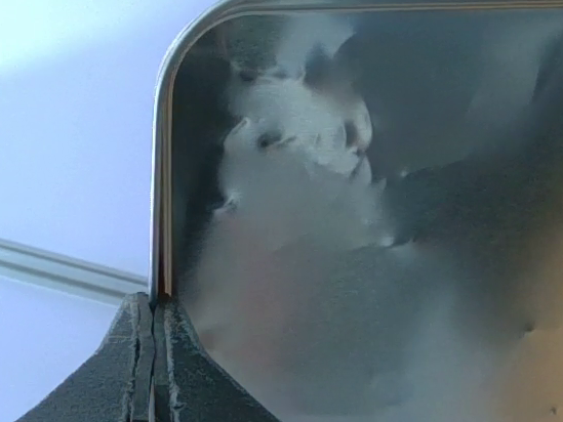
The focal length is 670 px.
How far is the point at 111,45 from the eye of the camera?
0.552 metres

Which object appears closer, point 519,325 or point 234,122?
point 234,122

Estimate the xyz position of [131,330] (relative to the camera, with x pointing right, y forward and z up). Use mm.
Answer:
(-26, 114, -21)

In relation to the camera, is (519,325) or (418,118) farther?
(519,325)

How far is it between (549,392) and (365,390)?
64 mm

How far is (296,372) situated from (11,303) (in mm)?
532

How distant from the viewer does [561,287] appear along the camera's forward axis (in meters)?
0.217

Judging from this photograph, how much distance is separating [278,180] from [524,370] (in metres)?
0.108

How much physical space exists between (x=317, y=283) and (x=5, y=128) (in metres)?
0.482

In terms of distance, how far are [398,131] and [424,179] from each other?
0.054 ft

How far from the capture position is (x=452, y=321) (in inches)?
8.22

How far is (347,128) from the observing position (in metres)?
0.176

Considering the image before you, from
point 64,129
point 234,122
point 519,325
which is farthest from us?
point 64,129

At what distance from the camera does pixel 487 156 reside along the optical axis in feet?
0.633

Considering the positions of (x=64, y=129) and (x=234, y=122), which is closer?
(x=234, y=122)

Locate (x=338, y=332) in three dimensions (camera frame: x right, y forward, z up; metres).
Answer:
(0.016, 0.197, -0.035)

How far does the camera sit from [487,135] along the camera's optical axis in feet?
0.625

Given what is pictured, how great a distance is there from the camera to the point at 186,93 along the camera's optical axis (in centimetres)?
15.4

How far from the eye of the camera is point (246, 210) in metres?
0.174

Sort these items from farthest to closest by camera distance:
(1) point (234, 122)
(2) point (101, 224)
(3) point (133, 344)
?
1. (2) point (101, 224)
2. (1) point (234, 122)
3. (3) point (133, 344)

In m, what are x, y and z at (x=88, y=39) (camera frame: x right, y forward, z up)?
(-0.163, 0.548, 0.146)

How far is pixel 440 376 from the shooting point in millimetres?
214

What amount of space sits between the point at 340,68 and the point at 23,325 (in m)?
0.573
